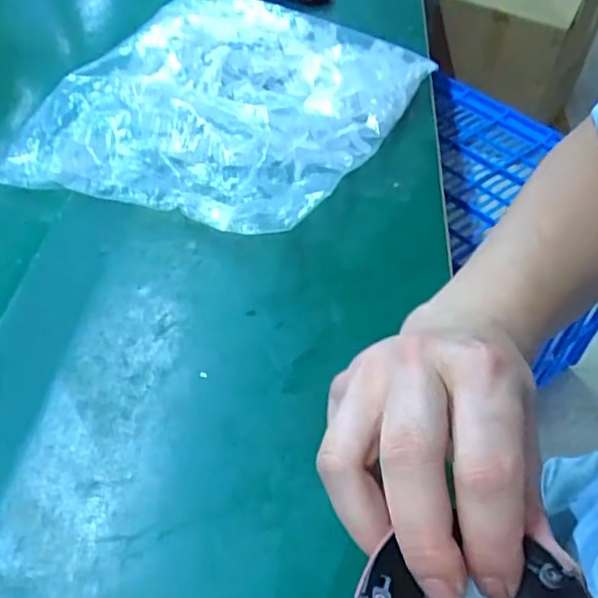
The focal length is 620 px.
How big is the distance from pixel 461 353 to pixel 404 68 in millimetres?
480

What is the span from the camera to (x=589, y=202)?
14.34 inches

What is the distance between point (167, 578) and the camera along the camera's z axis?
29.5cm

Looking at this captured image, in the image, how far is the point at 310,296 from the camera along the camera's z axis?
43.2 cm

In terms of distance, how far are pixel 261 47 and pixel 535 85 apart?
3.861ft

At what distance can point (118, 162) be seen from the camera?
483 millimetres

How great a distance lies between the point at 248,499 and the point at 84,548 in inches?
3.33

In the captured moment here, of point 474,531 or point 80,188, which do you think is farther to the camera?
point 80,188

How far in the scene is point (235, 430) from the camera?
353 millimetres

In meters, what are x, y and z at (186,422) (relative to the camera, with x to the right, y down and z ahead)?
(-0.065, 0.072, 0.354)

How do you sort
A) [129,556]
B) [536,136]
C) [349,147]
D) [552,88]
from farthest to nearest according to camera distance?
1. [552,88]
2. [536,136]
3. [349,147]
4. [129,556]

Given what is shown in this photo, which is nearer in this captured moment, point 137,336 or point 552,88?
point 137,336

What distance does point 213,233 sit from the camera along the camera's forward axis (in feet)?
1.484

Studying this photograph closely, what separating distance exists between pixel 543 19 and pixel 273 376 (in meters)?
1.386

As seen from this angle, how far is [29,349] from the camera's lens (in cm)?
38.1

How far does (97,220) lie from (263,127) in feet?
0.535

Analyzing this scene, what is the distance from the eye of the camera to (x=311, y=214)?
1.549 ft

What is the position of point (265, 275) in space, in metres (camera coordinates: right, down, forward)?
(-0.024, -0.017, 0.440)

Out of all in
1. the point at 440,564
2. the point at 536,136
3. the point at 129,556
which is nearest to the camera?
the point at 440,564

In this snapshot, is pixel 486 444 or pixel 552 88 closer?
pixel 486 444

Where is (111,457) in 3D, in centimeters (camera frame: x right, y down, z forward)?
(-10.4, 8.7, 33.7)

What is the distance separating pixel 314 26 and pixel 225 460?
480 mm

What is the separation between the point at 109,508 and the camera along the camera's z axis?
1.039 ft
